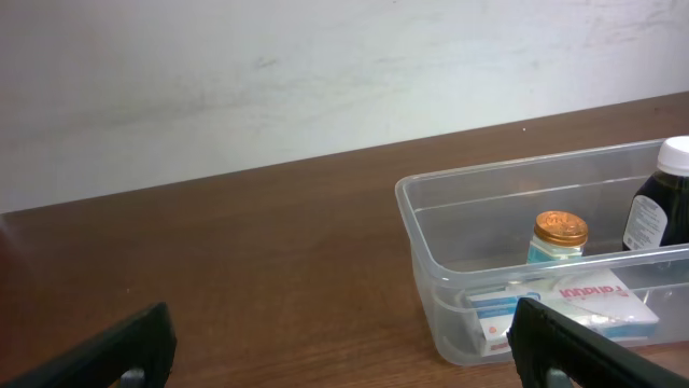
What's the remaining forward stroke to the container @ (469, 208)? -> about 21.7 cm
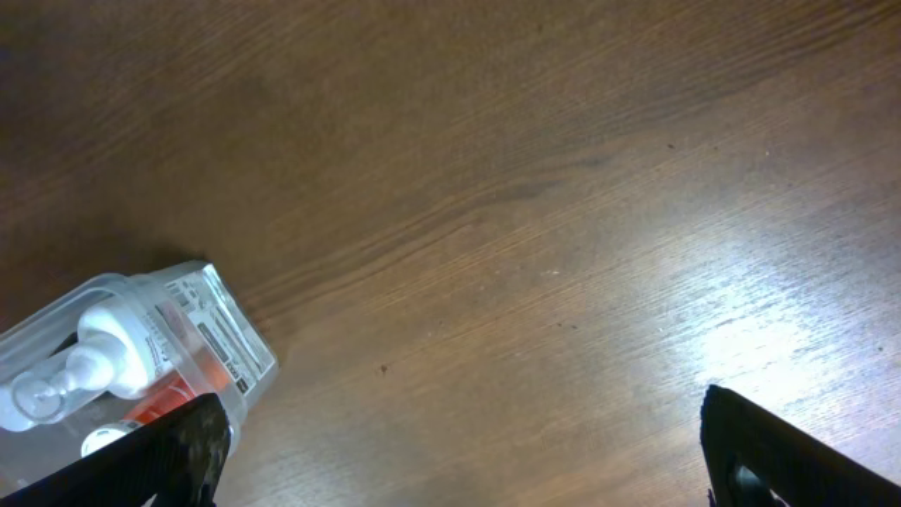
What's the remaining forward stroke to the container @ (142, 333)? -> about 14.7 cm
